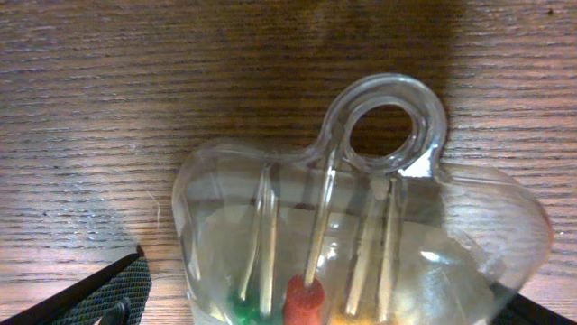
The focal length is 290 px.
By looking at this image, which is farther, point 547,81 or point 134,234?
point 134,234

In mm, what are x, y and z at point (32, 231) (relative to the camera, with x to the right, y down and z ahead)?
(-80, 22, 92)

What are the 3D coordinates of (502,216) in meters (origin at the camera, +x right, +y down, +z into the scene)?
(0.063, 0.016, 0.084)

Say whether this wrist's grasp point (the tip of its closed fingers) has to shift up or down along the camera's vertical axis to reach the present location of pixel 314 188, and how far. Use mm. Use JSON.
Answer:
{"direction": "up", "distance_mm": 28}

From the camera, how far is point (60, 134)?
77mm

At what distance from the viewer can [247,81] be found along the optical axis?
70 mm

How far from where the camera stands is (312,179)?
0.077 metres

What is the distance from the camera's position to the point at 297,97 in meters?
0.072

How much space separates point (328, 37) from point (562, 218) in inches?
3.50

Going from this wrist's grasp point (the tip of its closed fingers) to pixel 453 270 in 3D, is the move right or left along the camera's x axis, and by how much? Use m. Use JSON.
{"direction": "right", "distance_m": 0.050}

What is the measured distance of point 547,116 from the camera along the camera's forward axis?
0.074 metres

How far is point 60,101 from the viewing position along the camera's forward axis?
73 mm

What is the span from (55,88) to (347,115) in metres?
0.073

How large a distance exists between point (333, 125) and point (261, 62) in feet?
0.076

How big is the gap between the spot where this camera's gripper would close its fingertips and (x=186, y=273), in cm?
3.3

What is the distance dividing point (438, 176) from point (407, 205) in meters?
0.011

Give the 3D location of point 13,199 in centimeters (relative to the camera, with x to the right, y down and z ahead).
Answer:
(-8.1, 1.1, 8.7)

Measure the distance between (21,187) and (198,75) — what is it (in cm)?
6.5

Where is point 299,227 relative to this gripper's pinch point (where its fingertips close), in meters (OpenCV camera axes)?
(0.004, -0.016, -0.013)

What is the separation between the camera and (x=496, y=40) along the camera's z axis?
6.6 cm

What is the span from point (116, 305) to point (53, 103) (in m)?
0.056

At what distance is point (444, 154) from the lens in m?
0.078

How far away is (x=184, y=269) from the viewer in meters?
0.098

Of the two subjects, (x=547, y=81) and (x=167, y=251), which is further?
(x=167, y=251)

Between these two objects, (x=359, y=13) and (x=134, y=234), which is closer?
(x=359, y=13)
